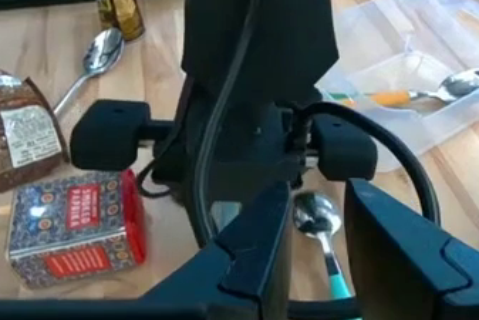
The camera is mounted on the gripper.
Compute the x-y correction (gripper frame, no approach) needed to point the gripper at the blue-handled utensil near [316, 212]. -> Right: 15 millimeters, down: 134 millimeters
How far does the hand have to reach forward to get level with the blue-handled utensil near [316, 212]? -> About 219 millimeters
